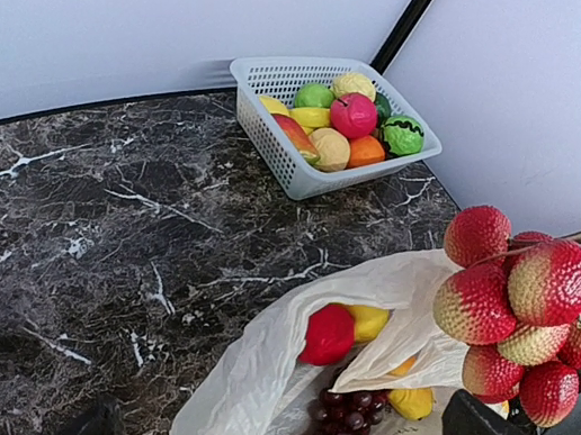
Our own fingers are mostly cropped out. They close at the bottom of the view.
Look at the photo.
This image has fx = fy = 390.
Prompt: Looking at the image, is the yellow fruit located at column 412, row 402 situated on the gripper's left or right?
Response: Hmm, right.

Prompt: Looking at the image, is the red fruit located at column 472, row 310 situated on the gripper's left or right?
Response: Hmm, right.

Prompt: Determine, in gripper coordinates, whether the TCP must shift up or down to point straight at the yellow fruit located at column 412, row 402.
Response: Shift down.

